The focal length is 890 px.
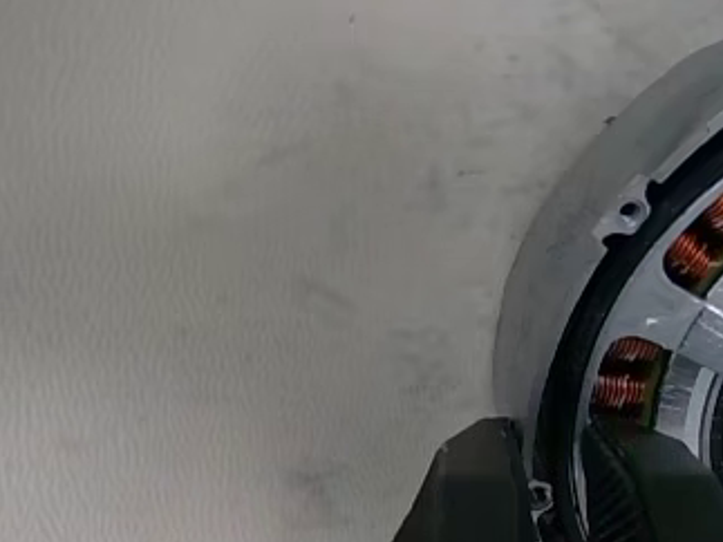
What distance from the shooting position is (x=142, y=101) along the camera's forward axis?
102 mm

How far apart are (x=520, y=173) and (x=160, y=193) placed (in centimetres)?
4.5

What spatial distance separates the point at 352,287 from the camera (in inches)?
4.43

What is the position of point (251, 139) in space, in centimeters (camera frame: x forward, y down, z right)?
(10.6, -1.5, -1.2)

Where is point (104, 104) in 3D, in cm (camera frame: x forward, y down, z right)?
(10.1, -1.8, -2.8)

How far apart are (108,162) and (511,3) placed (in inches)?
2.03

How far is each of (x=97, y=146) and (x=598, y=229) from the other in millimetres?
55

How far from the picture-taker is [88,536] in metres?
0.111

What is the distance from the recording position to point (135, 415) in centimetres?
10.9

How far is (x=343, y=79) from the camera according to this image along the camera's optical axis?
10.7 centimetres

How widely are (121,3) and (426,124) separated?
3.7 cm

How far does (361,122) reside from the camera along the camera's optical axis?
10.9 centimetres

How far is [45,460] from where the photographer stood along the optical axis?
10.7 centimetres

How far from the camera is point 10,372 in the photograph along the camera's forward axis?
0.104 meters

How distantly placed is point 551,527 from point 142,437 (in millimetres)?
51

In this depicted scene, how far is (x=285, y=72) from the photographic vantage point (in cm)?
10.5

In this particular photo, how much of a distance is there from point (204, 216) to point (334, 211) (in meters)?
0.015

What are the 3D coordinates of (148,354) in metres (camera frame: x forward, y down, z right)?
(0.107, 0.010, -0.025)
